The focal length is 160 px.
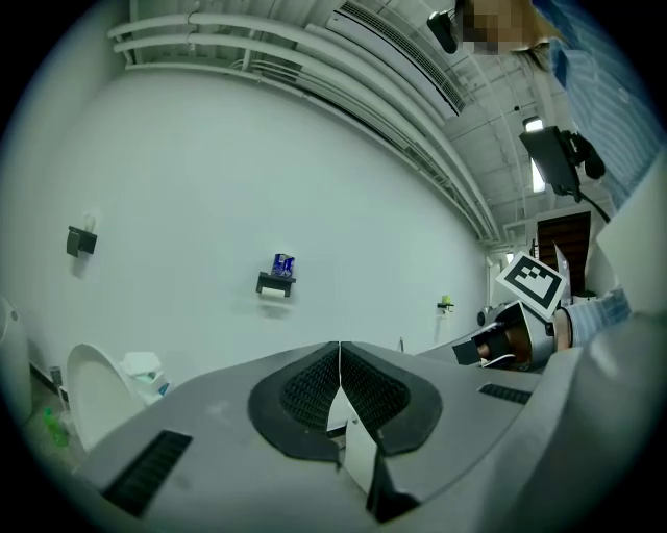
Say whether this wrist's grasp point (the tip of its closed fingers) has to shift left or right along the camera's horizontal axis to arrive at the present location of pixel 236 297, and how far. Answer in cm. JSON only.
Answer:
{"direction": "left", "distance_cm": 47.8}

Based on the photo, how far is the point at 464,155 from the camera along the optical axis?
4.157 ft

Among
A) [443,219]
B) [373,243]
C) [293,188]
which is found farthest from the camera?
[443,219]

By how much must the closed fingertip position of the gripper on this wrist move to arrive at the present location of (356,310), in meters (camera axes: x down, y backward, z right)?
(0.240, -0.879, 0.129)

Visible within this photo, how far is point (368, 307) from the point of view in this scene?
3.410 feet

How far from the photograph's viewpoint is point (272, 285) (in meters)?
0.752

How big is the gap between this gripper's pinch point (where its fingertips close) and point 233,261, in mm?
754

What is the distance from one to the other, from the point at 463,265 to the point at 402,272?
166.2 cm

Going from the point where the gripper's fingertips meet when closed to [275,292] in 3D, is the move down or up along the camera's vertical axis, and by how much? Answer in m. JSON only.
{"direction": "down", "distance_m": 0.065}

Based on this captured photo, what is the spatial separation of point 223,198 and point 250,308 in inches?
22.57

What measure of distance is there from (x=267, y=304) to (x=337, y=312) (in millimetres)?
404

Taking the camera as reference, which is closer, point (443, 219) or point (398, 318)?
point (398, 318)

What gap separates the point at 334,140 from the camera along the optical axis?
1058 mm

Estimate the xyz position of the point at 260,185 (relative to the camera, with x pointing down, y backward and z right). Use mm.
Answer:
(-439, -762, -416)

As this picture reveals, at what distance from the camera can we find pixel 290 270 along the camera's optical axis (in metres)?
0.716

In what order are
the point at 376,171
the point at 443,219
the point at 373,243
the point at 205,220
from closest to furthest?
the point at 205,220, the point at 373,243, the point at 376,171, the point at 443,219

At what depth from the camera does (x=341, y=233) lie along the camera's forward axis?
0.991 m

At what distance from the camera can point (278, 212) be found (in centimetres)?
80.5

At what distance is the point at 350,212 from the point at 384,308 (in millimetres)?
731

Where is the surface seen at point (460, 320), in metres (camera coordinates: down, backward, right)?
(0.804, -1.891, 1.823)

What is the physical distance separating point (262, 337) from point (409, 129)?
1952mm

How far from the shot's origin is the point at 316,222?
91.2cm

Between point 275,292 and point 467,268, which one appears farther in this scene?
point 467,268

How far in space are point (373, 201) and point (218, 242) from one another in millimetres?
1084

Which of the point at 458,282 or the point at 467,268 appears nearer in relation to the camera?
the point at 458,282

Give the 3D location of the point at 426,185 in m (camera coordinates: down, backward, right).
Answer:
(-1.027, -1.732, 1.167)

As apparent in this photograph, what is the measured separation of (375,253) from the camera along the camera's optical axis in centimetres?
112.0
